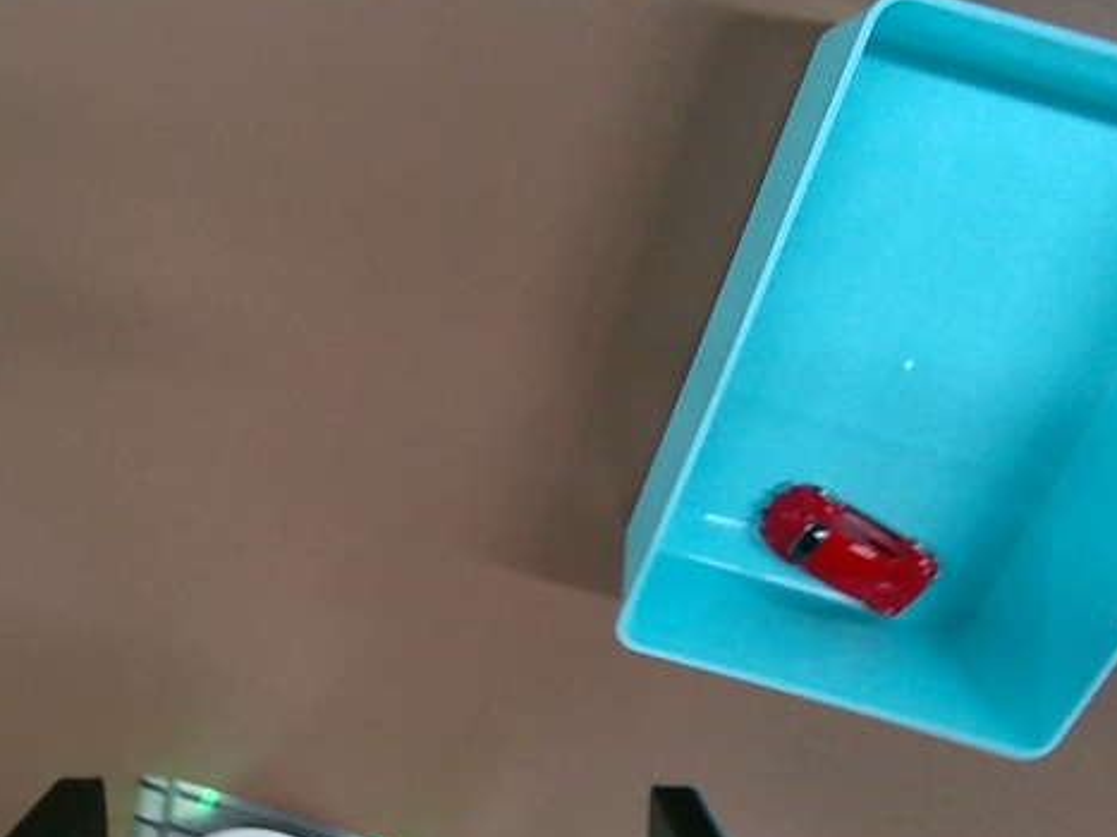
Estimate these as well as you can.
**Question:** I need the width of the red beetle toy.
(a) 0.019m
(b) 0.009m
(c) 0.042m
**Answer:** c

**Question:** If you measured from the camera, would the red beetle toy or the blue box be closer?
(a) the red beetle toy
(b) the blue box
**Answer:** b

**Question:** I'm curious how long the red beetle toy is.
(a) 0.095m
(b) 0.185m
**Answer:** a

